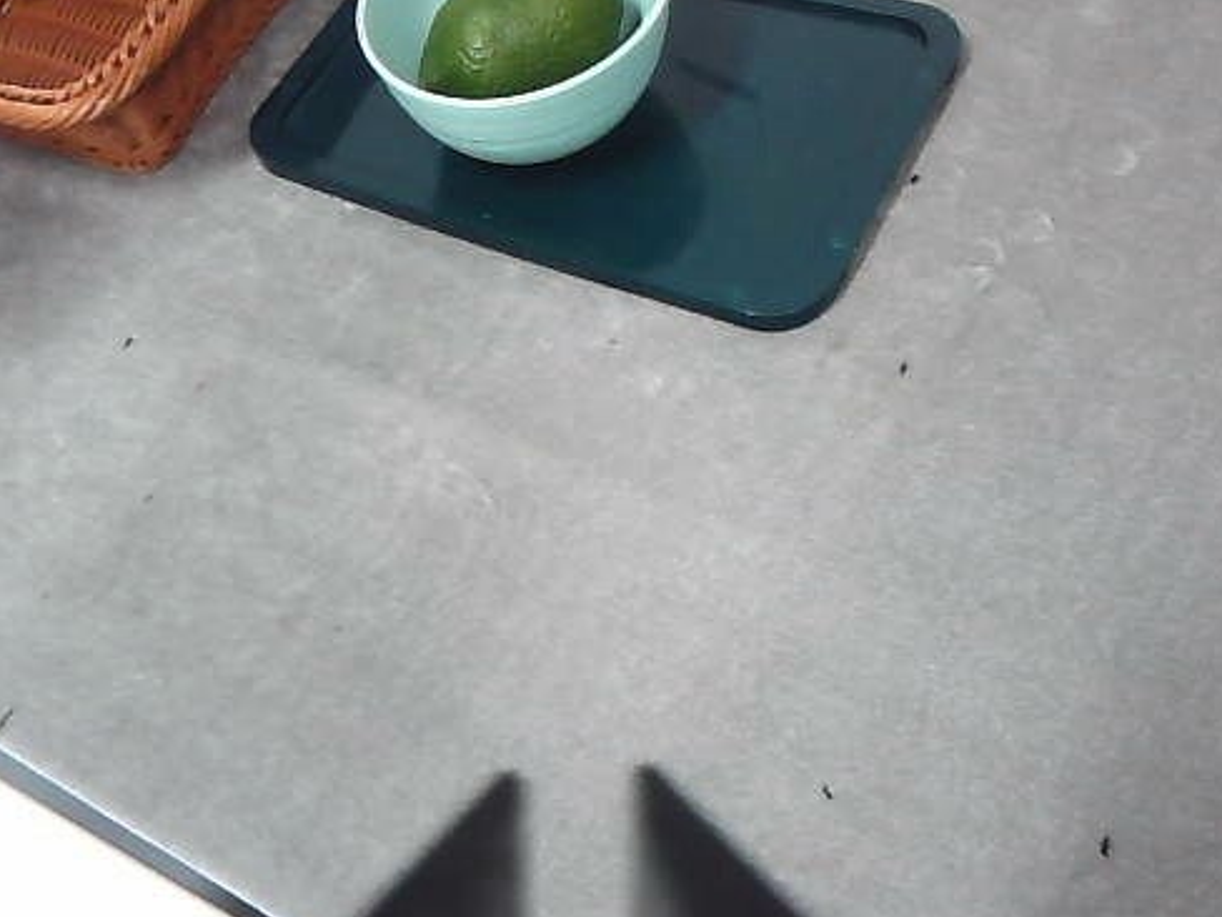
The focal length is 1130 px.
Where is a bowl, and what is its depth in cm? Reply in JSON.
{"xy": [534, 126], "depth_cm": 40.4}
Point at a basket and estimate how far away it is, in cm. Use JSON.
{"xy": [128, 93], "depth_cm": 43.3}
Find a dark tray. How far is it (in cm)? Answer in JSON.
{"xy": [729, 201], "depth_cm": 43.4}
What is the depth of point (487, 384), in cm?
41.7
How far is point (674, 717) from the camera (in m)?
0.348
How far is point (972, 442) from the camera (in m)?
0.374
